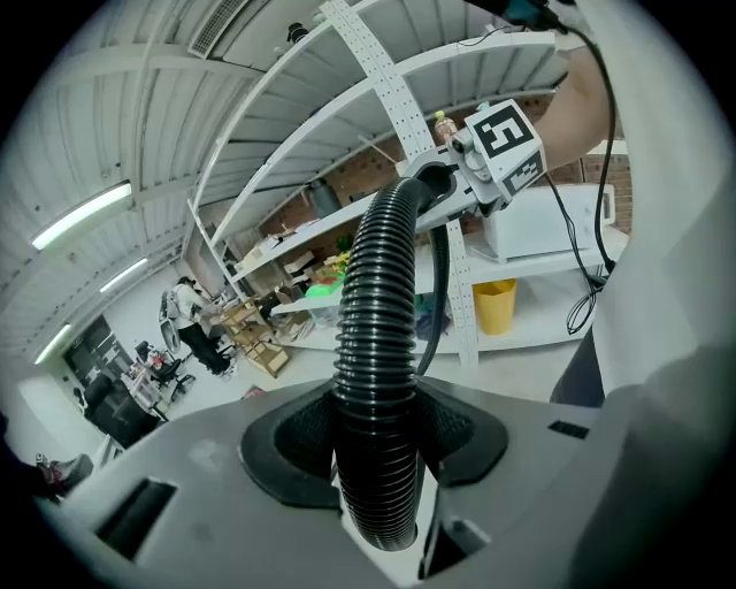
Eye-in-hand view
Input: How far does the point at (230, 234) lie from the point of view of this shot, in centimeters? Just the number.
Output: 143
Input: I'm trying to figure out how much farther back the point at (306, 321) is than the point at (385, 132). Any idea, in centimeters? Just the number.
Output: 90
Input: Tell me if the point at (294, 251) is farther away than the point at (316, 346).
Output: yes
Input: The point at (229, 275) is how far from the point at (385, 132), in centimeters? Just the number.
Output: 189
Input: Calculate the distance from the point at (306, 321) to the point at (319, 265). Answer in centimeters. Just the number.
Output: 64
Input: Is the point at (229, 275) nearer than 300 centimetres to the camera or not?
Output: yes
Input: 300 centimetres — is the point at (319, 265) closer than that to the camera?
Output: yes
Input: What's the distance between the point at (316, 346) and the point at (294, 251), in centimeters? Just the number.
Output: 109
